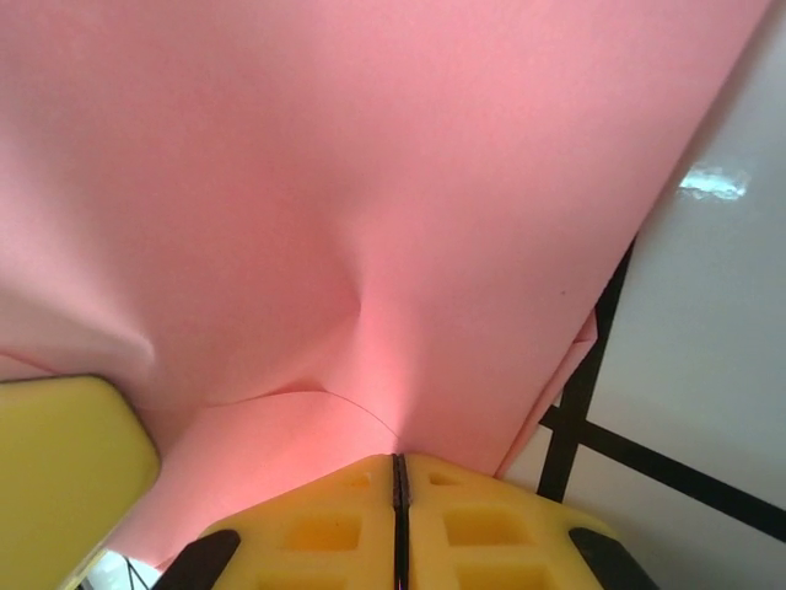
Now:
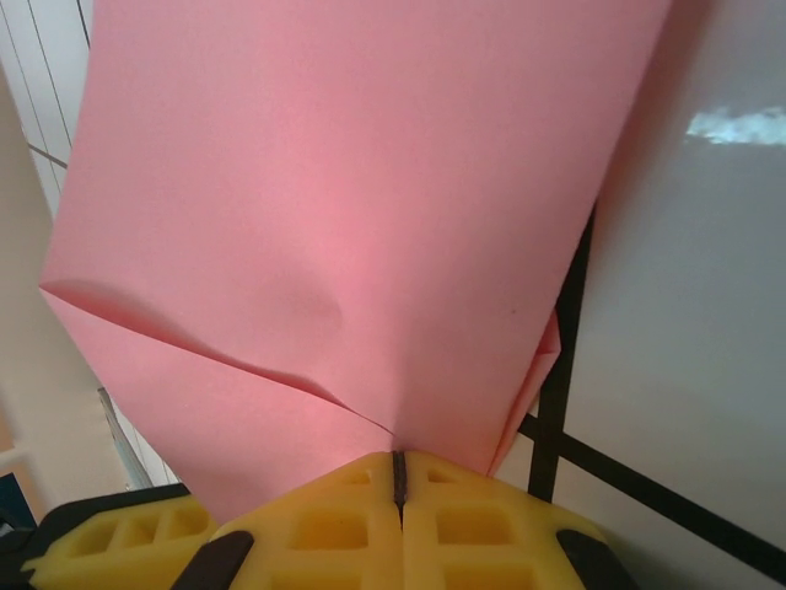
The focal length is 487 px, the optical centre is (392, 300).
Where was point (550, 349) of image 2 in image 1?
[585, 338]
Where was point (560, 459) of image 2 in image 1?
[580, 446]
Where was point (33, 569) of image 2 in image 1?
out of view
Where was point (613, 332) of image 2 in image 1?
[652, 319]
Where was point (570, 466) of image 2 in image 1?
[590, 453]
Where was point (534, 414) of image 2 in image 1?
[557, 404]
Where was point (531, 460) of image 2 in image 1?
[547, 450]
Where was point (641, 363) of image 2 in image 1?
[679, 348]
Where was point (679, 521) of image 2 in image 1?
[702, 500]
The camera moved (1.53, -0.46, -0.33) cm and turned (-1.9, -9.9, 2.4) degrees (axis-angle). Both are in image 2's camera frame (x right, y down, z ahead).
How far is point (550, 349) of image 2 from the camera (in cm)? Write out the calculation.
Same point in image 1: (585, 338)
Lens distortion: small
With the camera's turn undone = (585, 338) rotated by (1.9, 9.9, -2.4) degrees = (691, 314)
Shift in x = 691 - 550 = 141 px
Pixels from centre = 691 - 392 = 299 px
Depth = (focal length * move right - pixels from centre * move ahead) / shift = (487 * 1.53 - 299 * (-0.33)) / 141 = (745.11 - (-98.67)) / 141 = 843.78 / 141 = 6.0 cm
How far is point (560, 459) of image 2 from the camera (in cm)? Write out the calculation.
Same point in image 1: (580, 446)
Lens distortion: small
With the camera's turn undone = (580, 446) rotated by (1.9, 9.9, -2.4) degrees = (689, 430)
Shift in x = 689 - 560 = 129 px
Pixels from centre = 689 - 392 = 297 px
Depth = (focal length * move right - pixels from centre * move ahead) / shift = (487 * 1.53 - 297 * (-0.33)) / 129 = (745.11 - (-98.01)) / 129 = 843.12 / 129 = 6.5 cm
